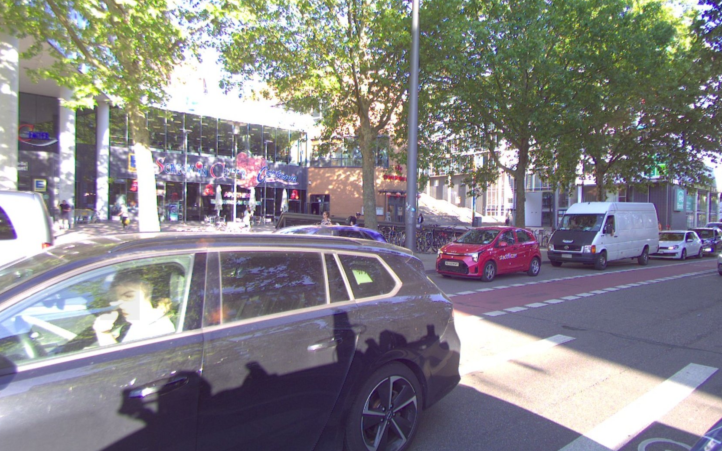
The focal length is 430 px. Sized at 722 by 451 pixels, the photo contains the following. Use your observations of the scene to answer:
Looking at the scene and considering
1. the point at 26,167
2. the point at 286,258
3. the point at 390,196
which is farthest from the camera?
the point at 390,196

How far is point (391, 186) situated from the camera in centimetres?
4552

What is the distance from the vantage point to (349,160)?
47815 mm

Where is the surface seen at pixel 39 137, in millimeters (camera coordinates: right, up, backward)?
(-21887, 5763, -29780)

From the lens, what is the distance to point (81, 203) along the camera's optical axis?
3467 centimetres

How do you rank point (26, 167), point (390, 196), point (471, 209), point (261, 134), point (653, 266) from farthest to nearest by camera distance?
point (471, 209) → point (390, 196) → point (261, 134) → point (26, 167) → point (653, 266)

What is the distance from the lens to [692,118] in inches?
1073

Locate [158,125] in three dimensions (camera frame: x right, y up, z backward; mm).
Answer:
(-21460, 10214, -46028)

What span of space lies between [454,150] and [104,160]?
27.4 m

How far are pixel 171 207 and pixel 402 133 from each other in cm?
2784

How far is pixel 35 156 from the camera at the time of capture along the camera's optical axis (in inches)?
1141

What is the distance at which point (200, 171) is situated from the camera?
4001cm

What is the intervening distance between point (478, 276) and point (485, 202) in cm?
6503

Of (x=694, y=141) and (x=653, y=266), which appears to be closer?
(x=653, y=266)

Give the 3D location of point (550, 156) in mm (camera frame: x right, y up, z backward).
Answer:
(16282, 5728, -36459)

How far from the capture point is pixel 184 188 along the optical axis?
3833cm

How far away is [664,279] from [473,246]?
5.67 meters

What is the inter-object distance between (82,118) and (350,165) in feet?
77.1

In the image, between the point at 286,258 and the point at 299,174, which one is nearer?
the point at 286,258

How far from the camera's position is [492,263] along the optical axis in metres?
11.5

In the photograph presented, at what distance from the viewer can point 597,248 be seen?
589 inches

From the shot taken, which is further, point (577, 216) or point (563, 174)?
point (563, 174)

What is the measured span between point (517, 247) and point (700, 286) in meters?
4.40
